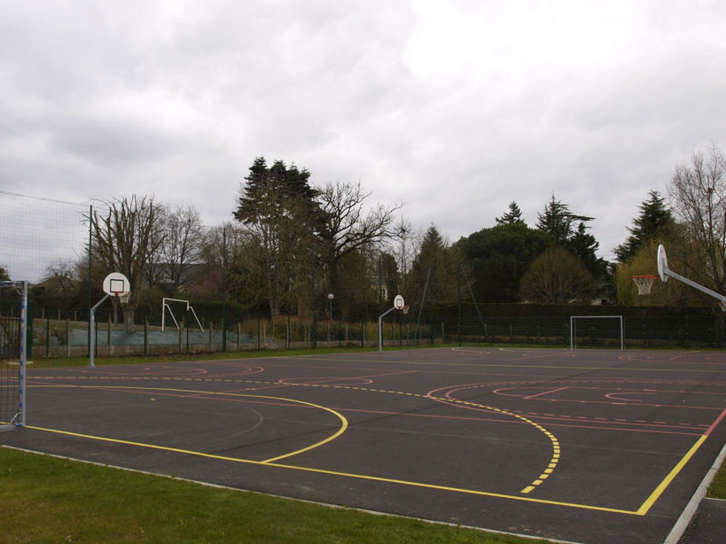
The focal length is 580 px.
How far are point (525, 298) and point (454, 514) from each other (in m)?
56.1

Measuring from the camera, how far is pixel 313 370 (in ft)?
67.0

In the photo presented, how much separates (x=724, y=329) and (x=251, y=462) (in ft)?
132

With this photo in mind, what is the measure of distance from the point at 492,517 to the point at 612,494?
1.59 m

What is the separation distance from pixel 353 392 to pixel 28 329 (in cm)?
1473

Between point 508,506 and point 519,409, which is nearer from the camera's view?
point 508,506

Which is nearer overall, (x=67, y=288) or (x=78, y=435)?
(x=78, y=435)

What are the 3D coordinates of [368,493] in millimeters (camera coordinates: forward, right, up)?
(5858, 52, -2239)

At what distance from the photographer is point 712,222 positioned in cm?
3777

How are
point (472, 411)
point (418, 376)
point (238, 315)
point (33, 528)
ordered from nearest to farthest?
point (33, 528) → point (472, 411) → point (418, 376) → point (238, 315)

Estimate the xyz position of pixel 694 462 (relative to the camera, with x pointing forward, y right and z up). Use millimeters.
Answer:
(7254, 4099, -2364)

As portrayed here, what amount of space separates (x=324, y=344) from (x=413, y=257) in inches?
844

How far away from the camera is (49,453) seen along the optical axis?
735cm

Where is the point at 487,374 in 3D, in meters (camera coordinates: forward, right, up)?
(19.84, 4.25, -3.49)

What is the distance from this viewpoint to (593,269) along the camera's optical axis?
2508 inches

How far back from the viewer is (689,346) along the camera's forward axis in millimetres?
39157

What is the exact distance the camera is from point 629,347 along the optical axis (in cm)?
4144

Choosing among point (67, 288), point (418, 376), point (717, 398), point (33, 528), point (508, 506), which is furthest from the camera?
point (67, 288)

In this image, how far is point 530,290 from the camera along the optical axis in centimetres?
5758

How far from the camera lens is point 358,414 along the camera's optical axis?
10907mm

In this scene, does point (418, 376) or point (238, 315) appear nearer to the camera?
point (418, 376)

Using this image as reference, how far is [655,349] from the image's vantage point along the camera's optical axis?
127 ft

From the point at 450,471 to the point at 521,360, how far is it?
22139mm
